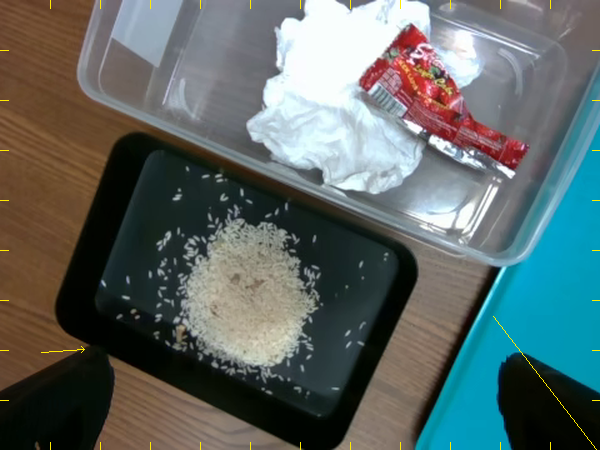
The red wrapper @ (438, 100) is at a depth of 310 millimetres.
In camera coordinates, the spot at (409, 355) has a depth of 355 millimetres.
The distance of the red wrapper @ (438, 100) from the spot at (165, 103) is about 235 millimetres.
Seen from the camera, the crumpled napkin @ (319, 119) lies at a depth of 334 millimetres.
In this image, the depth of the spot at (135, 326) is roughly 387 millimetres.
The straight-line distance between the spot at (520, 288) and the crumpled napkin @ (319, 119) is 220 millimetres.
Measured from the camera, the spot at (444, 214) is 342 millimetres away.
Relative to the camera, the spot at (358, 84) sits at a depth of 324 millimetres.
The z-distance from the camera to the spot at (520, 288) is 336 millimetres.
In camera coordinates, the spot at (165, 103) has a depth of 367 millimetres.
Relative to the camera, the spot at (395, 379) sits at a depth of 358 millimetres.
